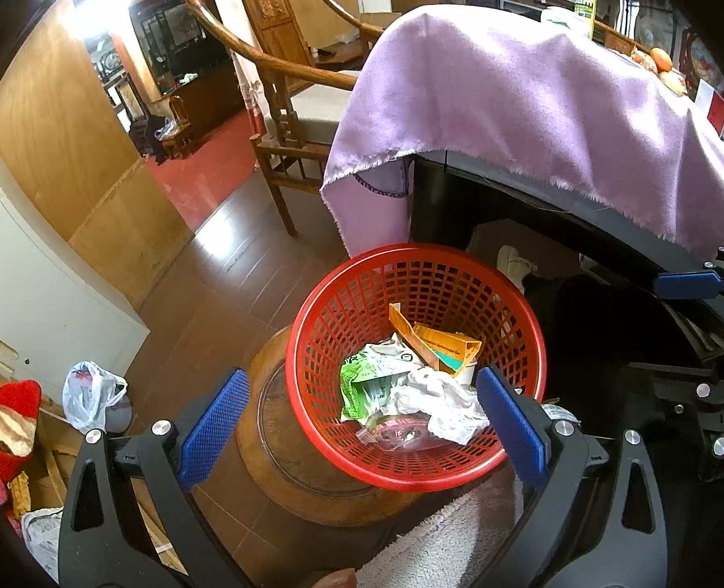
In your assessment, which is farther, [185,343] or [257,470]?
[185,343]

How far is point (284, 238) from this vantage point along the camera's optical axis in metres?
1.082

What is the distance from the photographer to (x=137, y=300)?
1052mm

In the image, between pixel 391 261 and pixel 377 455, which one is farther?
pixel 391 261

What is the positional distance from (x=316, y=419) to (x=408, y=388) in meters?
0.087

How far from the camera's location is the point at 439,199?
24.4 cm

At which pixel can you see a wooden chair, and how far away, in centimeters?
(281, 135), 64.0 centimeters

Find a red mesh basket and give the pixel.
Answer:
[293, 362]

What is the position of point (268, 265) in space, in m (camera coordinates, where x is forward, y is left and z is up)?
(1.022, 0.355, 0.108)

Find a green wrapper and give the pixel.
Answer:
(365,376)

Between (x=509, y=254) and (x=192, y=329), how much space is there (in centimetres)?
110.2

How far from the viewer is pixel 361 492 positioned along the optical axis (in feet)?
0.969

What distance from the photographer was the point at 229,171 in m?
1.685

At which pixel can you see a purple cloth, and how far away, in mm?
(522, 112), 108 mm

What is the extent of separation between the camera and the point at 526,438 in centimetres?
6.2

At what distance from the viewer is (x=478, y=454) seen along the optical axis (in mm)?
171

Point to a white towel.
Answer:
(436, 544)

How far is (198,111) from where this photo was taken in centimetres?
216.9

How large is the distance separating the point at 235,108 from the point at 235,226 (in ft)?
8.106

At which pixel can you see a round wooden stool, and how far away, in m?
(281, 458), 0.328 m

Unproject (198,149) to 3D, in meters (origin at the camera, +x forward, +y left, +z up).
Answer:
(2.096, 1.557, 1.370)

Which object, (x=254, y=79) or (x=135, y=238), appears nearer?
(x=135, y=238)

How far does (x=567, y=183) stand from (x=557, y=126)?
3.4cm
